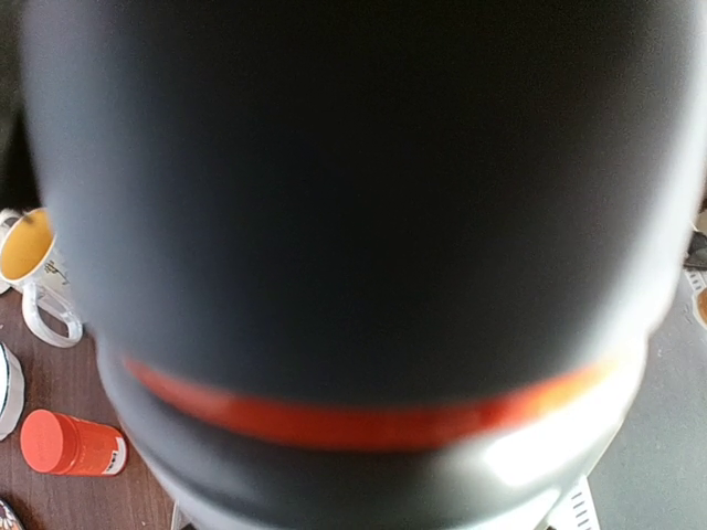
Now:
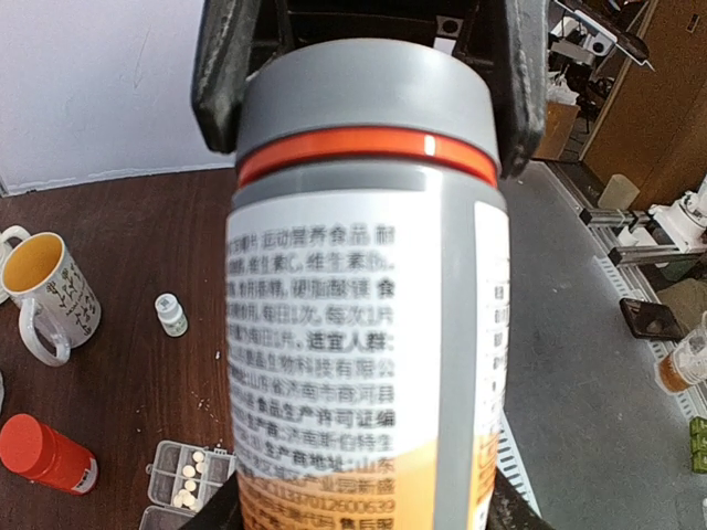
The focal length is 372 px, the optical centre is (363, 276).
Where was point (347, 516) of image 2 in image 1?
out of view
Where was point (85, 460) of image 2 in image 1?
[112, 442]
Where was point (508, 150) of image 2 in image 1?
moved
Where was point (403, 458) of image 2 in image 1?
out of view
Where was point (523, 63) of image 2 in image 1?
moved
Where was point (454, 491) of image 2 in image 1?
moved
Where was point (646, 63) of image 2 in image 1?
out of view
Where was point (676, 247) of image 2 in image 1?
out of view
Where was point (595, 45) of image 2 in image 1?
out of view
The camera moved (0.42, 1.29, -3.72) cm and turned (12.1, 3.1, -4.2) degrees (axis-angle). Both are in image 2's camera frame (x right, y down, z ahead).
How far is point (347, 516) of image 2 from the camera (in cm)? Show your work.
Same point in image 1: out of view, so can't triangulate
Estimated depth ≈ 4.8 cm
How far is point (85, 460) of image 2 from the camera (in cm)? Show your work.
Same point in image 1: (112, 442)
Lens distortion: too large to triangulate
Estimated depth ≈ 25.7 cm
